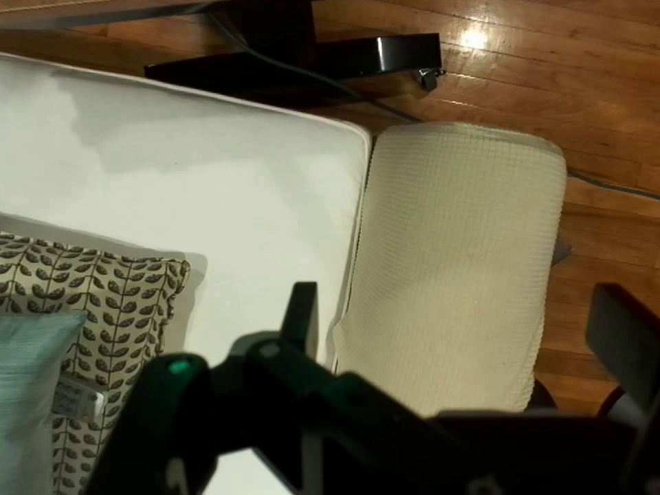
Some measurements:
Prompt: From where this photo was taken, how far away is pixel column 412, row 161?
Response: About 64.1 cm.

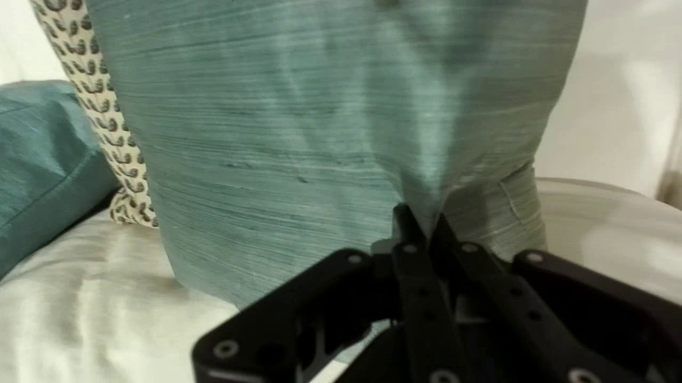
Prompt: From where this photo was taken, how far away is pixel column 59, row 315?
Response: About 43.8 cm.

